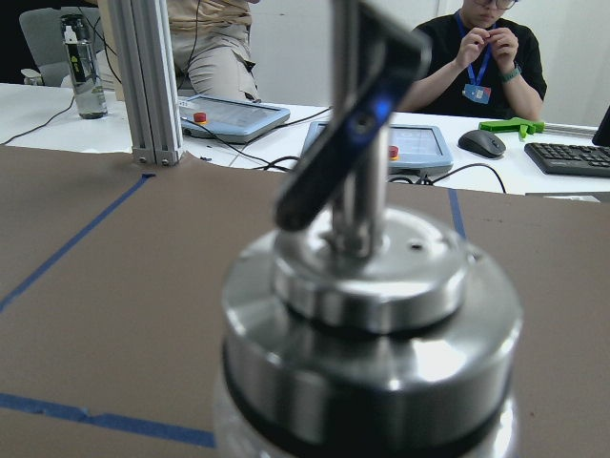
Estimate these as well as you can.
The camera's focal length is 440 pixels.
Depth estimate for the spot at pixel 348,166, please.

Roughly 4.9 inches.

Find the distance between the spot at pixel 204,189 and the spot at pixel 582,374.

17.4 inches or so.

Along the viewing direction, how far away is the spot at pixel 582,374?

Maybe 12.8 inches.

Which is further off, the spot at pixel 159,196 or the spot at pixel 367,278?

The spot at pixel 159,196 is deeper.

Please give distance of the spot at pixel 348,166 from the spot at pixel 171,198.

About 17.9 inches, straight-line.

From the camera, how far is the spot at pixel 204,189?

Its depth is about 22.3 inches.

